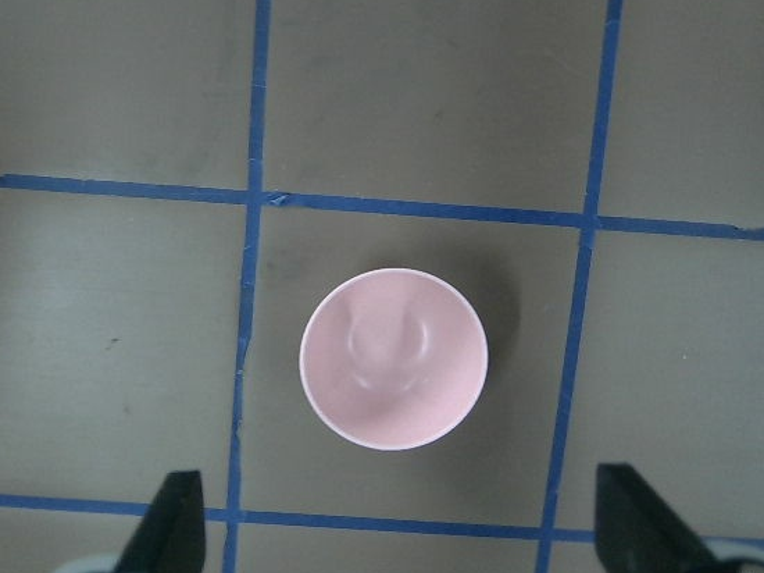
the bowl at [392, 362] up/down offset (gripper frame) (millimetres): 54 down
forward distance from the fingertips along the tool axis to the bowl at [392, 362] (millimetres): 300
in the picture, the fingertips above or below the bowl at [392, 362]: below
